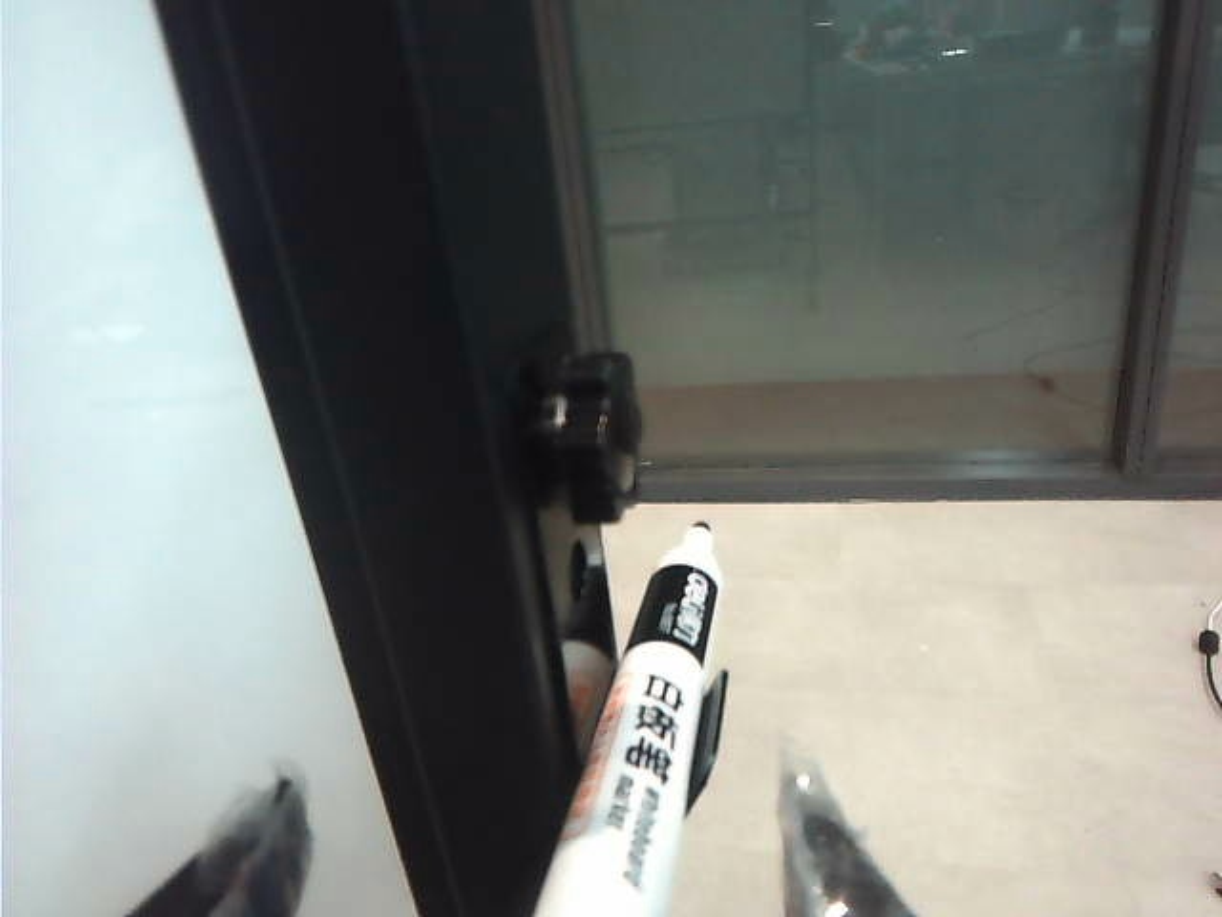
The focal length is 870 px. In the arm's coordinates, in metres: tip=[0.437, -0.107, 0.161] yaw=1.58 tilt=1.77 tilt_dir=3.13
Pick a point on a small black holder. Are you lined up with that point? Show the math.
Small black holder: at (705, 736)
Where the gripper would land if lowered vertically: (553, 885)
Error right in the image ≈ 0.019 m
Error up in the image ≈ 0.031 m
Image right, in the arm's axes = (cos(yaw), sin(yaw)) = (cos(1.58), sin(1.58)) = (-0.009, 1.000)
Image up, in the arm's axes = (-sin(yaw), cos(yaw)) = (-1.000, -0.009)
Move = error right · image right + error up · image up = 0.019 · (-0.009, 1.000) + 0.031 · (-1.000, -0.009) = (-0.031, 0.019) m
Goal = tip + move = (0.437, -0.107) + (-0.031, 0.019) = (0.406, -0.088) m
Length of the move = √((-0.031)² + 0.019²) = 0.036 m
Lined up (within 0.02 m)? 0.036 ≥ 0.02, so no
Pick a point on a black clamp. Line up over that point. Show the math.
Black clamp: at (587, 430)
Where the gripper would land if lowered vertically: (553, 885)
Error right in the image ≈ 0.007 m
Error up in the image ≈ 0.022 m
Image right, in the arm's axes = (cos(yaw), sin(yaw)) = (cos(1.58), sin(1.58)) = (-0.009, 1.000)
Image up, in the arm's axes = (-sin(yaw), cos(yaw)) = (-1.000, -0.009)
Move = error right · image right + error up · image up = 0.007 · (-0.009, 1.000) + 0.022 · (-1.000, -0.009) = (-0.022, 0.007) m
Goal = tip + move = (0.437, -0.107) + (-0.022, 0.007) = (0.415, -0.100) m
Length of the move = √((-0.022)² + 0.007²) = 0.023 m
Lined up before moving (within 0.02 m)? 0.023 ≥ 0.02, so no
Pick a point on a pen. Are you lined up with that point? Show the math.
Pen: at (642, 755)
Where the gripper would land if lowered vertically: (553, 885)
Error right in the image ≈ 0.010 m
Error up in the image ≈ 0.020 m
Image right, in the arm's axes = (cos(yaw), sin(yaw)) = (cos(1.58), sin(1.58)) = (-0.009, 1.000)
Image up, in the arm's axes = (-sin(yaw), cos(yaw)) = (-1.000, -0.009)
Move = error right · image right + error up · image up = 0.010 · (-0.009, 1.000) + 0.020 · (-1.000, -0.009) = (-0.020, 0.010) m
Goal = tip + move = (0.437, -0.107) + (-0.020, 0.010) = (0.417, -0.097) m
Length of the move = √((-0.020)² + 0.010²) = 0.022 m
Lined up (within 0.02 m)? 0.022 ≥ 0.02, so no
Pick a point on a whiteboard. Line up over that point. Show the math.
Whiteboard: at (115, 478)
Where the gripper would land if lowered vertically: (553, 885)
Error right in the image ≈ -0.064 m
Error up in the image ≈ 0.040 m
Image right, in the arm's axes = (cos(yaw), sin(yaw)) = (cos(1.58), sin(1.58)) = (-0.009, 1.000)
Image up, in the arm's axes = (-sin(yaw), cos(yaw)) = (-1.000, -0.009)
Move = error right · image right + error up · image up = -0.064 · (-0.009, 1.000) + 0.040 · (-1.000, -0.009) = (-0.039, -0.064) m
Goal = tip + move = (0.437, -0.107) + (-0.039, -0.064) = (0.398, -0.171) m
Length of the move = √((-0.039)² + (-0.064)²) = 0.075 m
Lined up before moving (within 0.02 m)? 0.075 ≥ 0.02, so no
